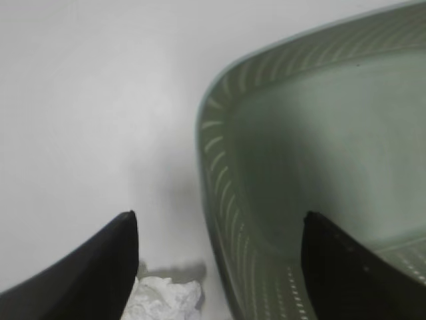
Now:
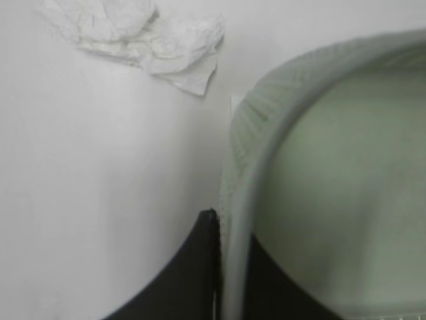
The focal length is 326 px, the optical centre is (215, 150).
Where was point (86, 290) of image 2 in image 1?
out of view
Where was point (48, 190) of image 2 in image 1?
out of view
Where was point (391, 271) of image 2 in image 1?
out of view
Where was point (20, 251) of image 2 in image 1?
out of view
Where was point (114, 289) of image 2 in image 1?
out of view
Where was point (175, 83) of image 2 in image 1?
out of view
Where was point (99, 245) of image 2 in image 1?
out of view
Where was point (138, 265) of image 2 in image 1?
out of view
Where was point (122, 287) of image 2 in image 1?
out of view
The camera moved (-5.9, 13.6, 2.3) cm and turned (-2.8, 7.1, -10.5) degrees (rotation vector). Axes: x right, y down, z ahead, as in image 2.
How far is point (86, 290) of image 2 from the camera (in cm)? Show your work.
Same point in image 1: out of view, so can't triangulate
Estimated depth ≈ 21.4 cm
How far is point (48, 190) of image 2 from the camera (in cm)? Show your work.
Same point in image 1: out of view, so can't triangulate
Estimated depth ≈ 19.8 cm
